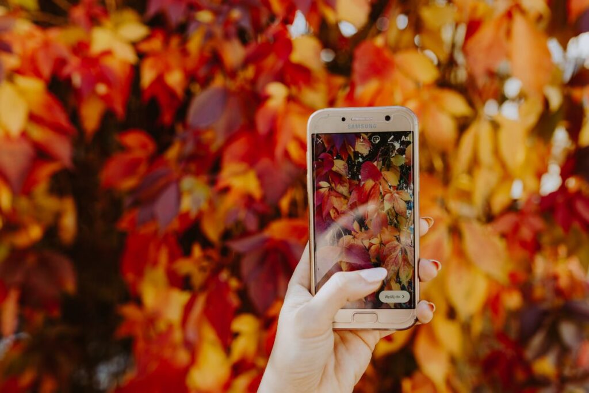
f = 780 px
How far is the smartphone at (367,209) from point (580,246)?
My estimate is 22.5 cm.
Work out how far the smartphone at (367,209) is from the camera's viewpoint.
Approximately 50.7 cm.
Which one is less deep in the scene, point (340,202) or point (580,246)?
Point (340,202).
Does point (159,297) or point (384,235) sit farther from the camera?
My answer is point (159,297).
